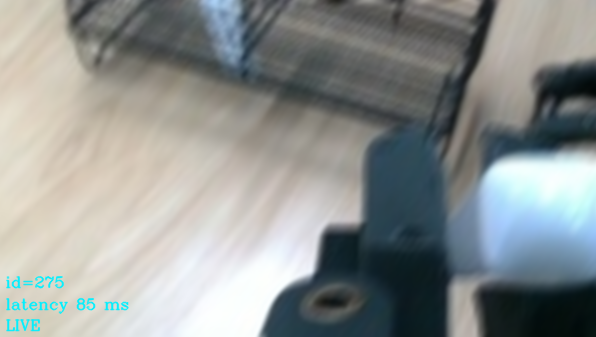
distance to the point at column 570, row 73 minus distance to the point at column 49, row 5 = -141 mm.
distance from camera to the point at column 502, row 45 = 447 mm.
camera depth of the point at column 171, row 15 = 452 mm.
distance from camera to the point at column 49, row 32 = 445 mm.
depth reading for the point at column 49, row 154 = 380 mm.
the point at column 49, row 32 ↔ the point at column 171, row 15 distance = 68 mm.
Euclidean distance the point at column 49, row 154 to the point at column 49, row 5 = 125 mm.
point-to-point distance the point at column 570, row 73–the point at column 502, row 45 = 129 mm.
